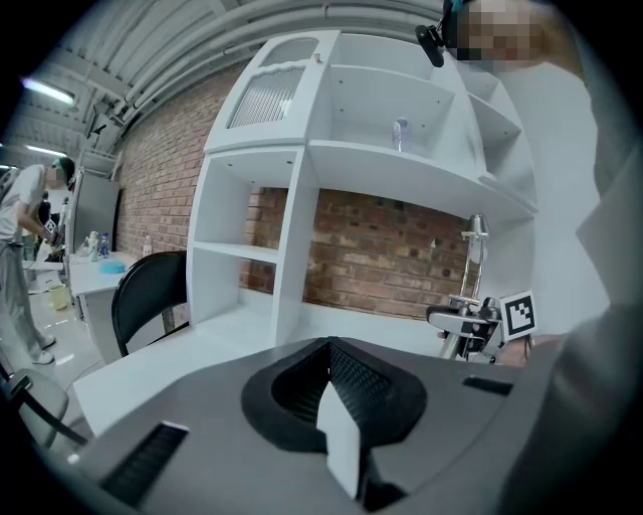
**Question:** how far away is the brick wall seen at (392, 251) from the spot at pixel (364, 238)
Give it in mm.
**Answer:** 123 millimeters

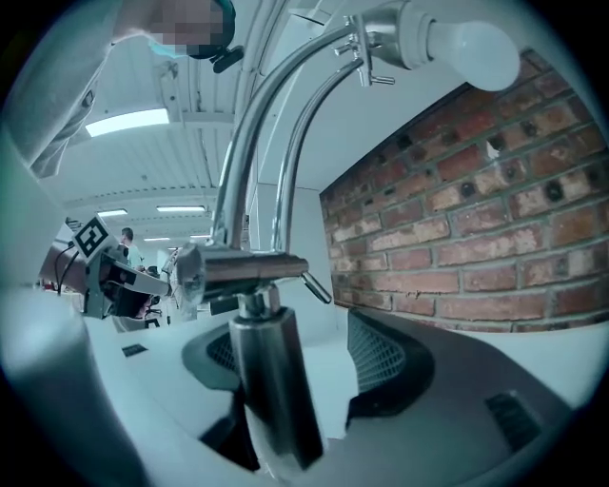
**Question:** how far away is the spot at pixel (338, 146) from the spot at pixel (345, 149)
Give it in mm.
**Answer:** 27 millimeters

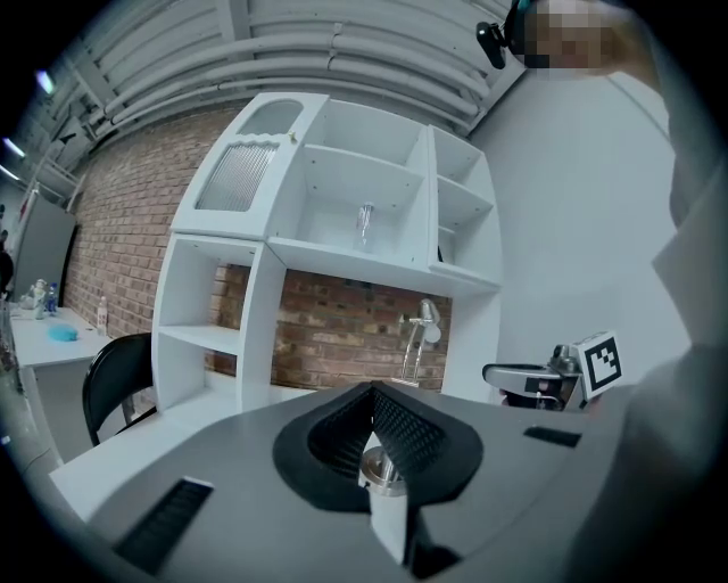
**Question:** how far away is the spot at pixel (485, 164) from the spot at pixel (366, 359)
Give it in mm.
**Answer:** 964 millimeters

